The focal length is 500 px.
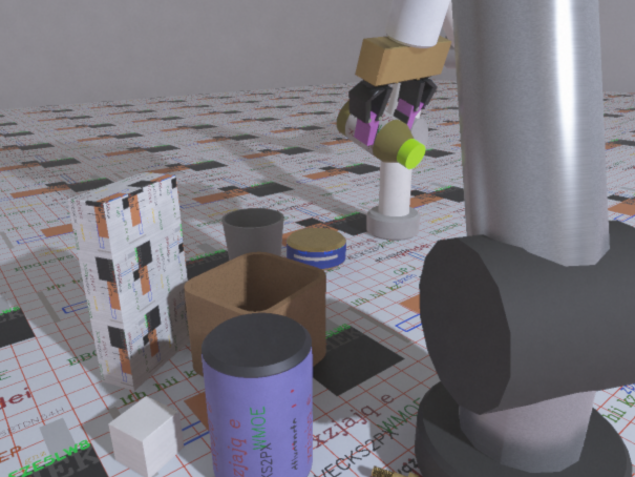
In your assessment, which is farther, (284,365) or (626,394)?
(626,394)

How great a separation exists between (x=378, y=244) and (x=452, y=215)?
0.199 m

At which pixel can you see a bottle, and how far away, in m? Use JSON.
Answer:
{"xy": [386, 141], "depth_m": 0.529}

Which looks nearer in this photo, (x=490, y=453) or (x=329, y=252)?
(x=490, y=453)

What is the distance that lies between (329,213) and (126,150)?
806 mm

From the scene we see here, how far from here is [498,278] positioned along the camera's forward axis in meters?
0.274

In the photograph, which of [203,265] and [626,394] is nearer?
[626,394]

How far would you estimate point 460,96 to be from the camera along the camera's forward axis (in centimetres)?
32.5

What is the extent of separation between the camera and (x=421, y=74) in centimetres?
51.5

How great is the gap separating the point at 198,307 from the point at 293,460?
0.535 feet

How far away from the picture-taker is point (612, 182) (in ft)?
3.633

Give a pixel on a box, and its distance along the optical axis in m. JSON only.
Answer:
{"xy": [132, 274], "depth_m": 0.432}

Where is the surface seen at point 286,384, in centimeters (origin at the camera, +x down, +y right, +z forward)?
(9.1, -2.0, 31.5)

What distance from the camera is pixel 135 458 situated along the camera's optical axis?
0.364 m

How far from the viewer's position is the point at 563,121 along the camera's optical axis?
28.1 centimetres

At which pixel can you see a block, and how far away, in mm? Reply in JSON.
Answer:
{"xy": [146, 436], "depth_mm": 356}

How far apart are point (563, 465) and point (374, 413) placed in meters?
0.150

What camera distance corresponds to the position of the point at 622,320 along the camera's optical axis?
281 mm

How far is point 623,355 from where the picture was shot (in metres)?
0.285

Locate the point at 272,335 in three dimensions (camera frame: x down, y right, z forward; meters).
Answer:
(0.066, -0.031, 0.341)
